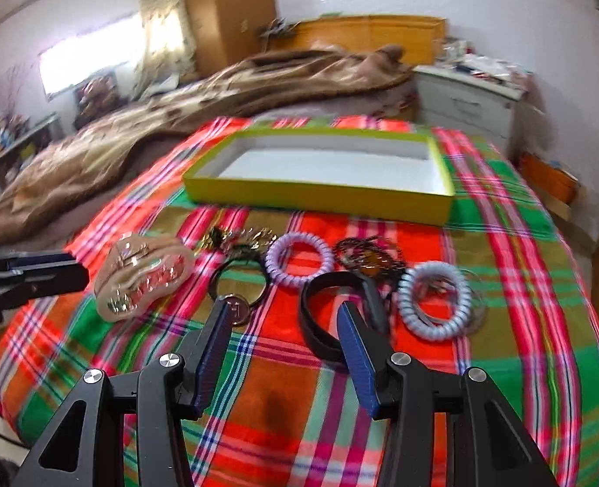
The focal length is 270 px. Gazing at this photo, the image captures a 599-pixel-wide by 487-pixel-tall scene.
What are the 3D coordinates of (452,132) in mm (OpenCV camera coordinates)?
(285, -202, 405)

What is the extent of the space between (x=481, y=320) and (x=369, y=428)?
107mm

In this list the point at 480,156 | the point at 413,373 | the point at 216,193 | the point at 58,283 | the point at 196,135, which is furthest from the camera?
the point at 196,135

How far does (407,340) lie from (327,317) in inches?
2.14

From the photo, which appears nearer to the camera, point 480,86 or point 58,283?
point 58,283

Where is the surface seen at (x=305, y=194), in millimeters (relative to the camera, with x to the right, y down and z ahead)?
(5, -45, 243)

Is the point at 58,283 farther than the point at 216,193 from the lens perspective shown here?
No

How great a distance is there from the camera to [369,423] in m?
0.116

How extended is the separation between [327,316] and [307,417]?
0.068 m

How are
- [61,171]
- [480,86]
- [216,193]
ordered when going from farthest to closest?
[480,86] → [61,171] → [216,193]

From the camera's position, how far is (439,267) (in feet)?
0.548

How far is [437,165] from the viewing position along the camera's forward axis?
262 millimetres

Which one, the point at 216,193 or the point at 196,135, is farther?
the point at 196,135

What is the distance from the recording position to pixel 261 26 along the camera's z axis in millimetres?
1635

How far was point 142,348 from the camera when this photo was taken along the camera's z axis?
0.505 feet

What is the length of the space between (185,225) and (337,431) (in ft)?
0.745

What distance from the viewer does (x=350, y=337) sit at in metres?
0.097

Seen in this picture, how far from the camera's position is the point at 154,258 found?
0.182 m

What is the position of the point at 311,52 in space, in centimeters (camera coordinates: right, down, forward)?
(8.4, -107.5, 123.6)

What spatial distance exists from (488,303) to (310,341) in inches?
5.37

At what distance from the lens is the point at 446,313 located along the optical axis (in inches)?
6.40

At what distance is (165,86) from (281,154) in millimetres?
2344

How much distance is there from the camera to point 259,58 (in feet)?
4.221
